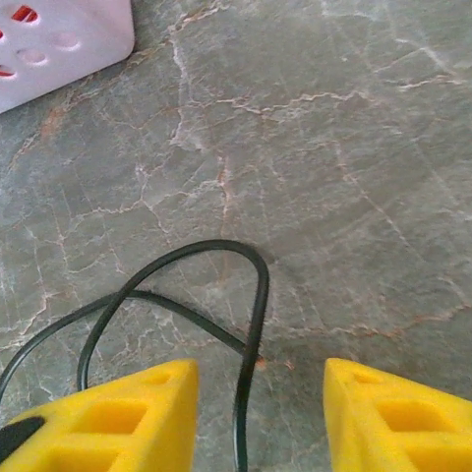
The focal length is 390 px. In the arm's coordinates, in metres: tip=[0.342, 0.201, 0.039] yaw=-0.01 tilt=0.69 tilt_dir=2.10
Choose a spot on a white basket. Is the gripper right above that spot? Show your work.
White basket: pixel (11, 51)
Going straight down, the gripper lands at: (290, 360)
Gap right in the picture ≈ -0.082 m
Gap up in the picture ≈ 0.098 m
Picture right, in the arm's axes = (cos(yaw), sin(yaw)) = (cos(-0.01), sin(-0.01)) = (1.000, -0.010)
Picture up, in the arm's axes = (-sin(yaw), cos(yaw)) = (0.010, 1.000)
Move = gap right * picture right + gap up * picture up = -0.082 * (1.000, -0.010) + 0.098 * (0.010, 1.000) = (-0.081, 0.099) m
New position = tip + move = (0.342, 0.201) + (-0.081, 0.099) = (0.261, 0.300) m
Length of the move = sqrt((-0.081)^2 + 0.099^2) = 0.128 m
Lined up (within 0.02 m)? 0.128 >= 0.02, so no
